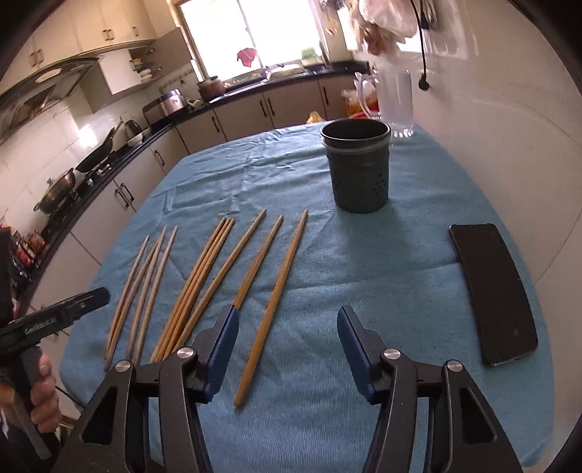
the spot at [406, 272] distance from lens = 0.196 m
distance between the spot at [144, 190] and the spot at [282, 348] = 1.353 m
nearest pick (the spot at [372, 271], the spot at [282, 348]) = the spot at [282, 348]
the spot at [144, 190] camera range = 1.122 m
the spot at [124, 358] distance from lens = 0.199 m
z offset the spot at [167, 149] from the spot at [471, 237] = 1.114 m
Euclidean the spot at [124, 358]–the spot at [471, 237] = 0.435 m
